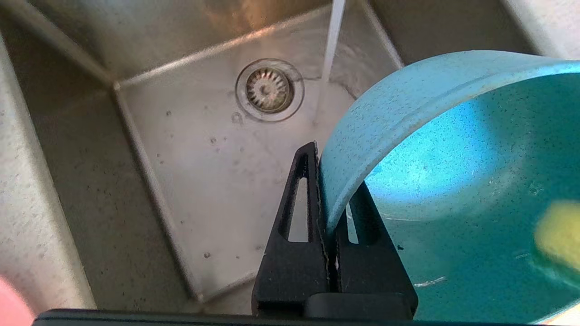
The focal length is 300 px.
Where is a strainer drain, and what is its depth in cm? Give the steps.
Location: (268, 83)
Edge pixels: (236, 90), (303, 90)
Size in pixels = 303 - 236 = 67 px
Actual size ≈ 11.7 cm
Depth = focal length · actual size / size in pixels = 300 · 11.7 / 67 = 52.4 cm
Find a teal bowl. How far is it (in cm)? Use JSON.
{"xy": [456, 138], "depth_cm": 15.8}
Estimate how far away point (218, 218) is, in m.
0.47
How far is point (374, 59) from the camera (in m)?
0.52
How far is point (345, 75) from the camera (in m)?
0.52
